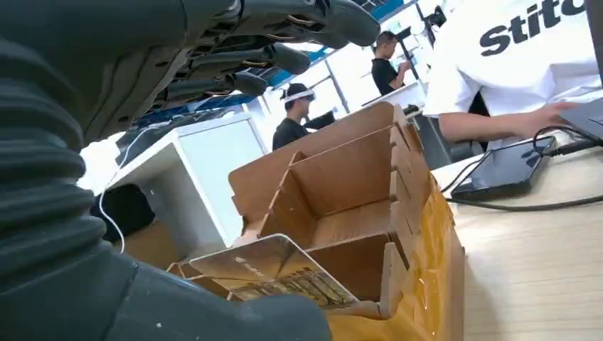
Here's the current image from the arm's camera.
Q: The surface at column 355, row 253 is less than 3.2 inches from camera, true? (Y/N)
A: N.
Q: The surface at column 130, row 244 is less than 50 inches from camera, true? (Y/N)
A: Y.
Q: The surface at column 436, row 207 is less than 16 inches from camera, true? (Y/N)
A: Y.
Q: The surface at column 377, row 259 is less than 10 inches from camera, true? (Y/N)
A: Y.
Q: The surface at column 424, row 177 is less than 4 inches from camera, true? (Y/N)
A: N.
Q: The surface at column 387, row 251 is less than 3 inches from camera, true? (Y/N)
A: N.
